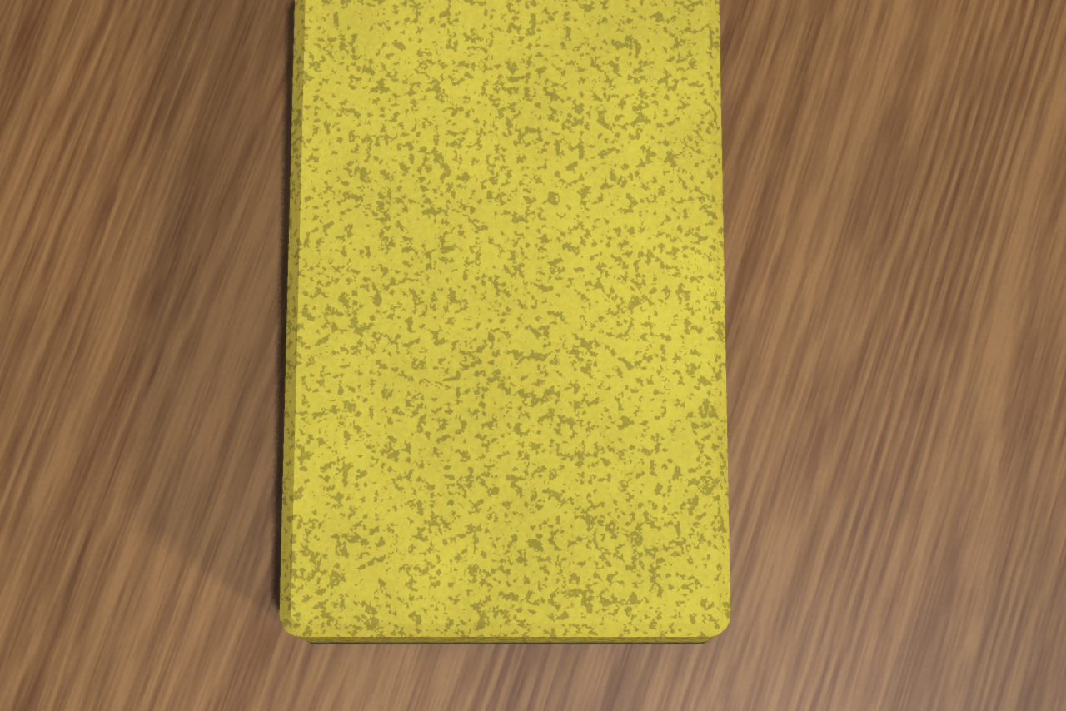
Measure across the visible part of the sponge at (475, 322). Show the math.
Real size ≈ 7.0 cm
Opposite edges: (286, 322), (724, 322)
Size in pixels = 724 − 286 = 438 px
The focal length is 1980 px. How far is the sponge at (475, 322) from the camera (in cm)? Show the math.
Depth = focal length × real size ÷ size in pixels = 1980 × 7.0 ÷ 438 = 31.6 cm
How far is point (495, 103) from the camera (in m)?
0.32
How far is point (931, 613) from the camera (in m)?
0.33
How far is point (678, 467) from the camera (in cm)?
31.2
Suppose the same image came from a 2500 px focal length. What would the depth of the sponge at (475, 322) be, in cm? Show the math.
Depth = focal length × real size ÷ size in pixels = 2500 × 7.0 ÷ 438 = 40.0 cm
